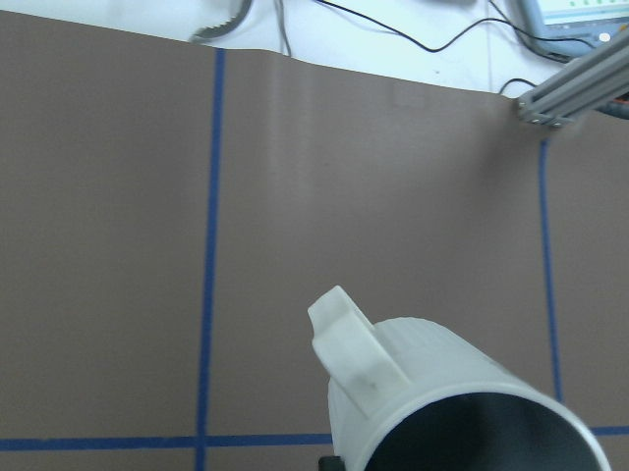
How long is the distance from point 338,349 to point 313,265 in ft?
0.957

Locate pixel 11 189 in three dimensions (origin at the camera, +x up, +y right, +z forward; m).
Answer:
(0.044, -0.279, 0.419)

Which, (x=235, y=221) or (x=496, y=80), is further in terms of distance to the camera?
(x=496, y=80)

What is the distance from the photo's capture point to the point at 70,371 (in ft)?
1.324

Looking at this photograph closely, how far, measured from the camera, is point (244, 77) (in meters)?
0.471

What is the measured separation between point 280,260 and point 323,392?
5.23 inches

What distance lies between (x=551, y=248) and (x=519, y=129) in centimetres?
13.9

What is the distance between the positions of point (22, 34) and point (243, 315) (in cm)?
34.8

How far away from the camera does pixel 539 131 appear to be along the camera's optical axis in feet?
1.698

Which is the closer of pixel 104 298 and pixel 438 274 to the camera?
pixel 104 298

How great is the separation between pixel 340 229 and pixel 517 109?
25.2 cm

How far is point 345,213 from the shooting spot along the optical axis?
466 millimetres

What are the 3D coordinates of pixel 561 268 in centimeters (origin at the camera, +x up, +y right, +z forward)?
(-3.4, 26.9, 49.6)

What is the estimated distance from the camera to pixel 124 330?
1.365 feet

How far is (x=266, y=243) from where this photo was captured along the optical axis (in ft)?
1.472

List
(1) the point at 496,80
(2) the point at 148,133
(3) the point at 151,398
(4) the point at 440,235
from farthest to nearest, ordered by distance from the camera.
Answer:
(1) the point at 496,80, (4) the point at 440,235, (2) the point at 148,133, (3) the point at 151,398

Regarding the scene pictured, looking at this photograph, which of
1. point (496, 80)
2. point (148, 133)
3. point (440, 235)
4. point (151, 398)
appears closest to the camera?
point (151, 398)

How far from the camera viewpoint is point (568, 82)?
46.7cm

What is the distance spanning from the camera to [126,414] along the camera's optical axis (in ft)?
1.329

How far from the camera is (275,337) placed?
43.6cm

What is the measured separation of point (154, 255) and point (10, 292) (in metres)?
0.127

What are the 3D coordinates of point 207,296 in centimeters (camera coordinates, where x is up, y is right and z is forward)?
(-5.6, -10.1, 43.2)
